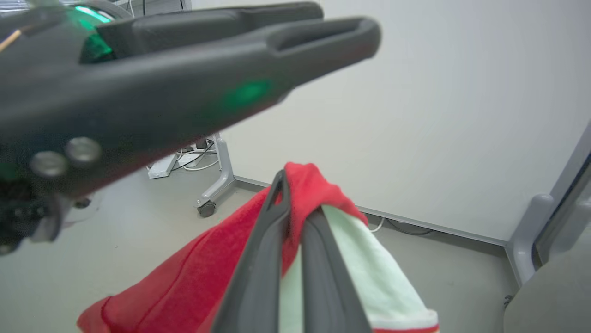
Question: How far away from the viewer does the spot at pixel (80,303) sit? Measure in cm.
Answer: 57.6 cm

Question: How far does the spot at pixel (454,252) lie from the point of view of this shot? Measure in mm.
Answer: 651 mm

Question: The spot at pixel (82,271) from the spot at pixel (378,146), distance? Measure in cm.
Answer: 96.7 cm

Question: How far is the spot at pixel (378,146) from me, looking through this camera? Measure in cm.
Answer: 61.2 cm

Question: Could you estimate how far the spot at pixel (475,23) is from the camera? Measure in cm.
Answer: 41.0 cm

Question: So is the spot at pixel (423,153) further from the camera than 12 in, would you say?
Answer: Yes

